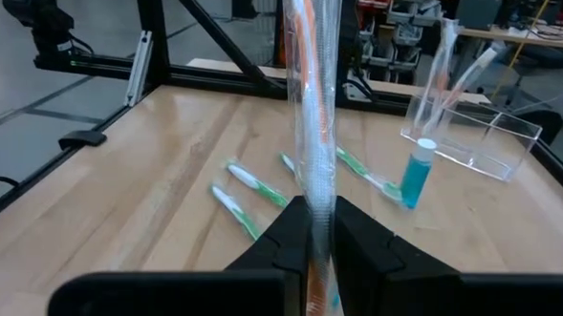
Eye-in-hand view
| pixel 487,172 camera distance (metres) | 0.47 |
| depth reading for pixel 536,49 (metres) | 2.36 |
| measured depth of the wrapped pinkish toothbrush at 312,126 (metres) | 0.10 |
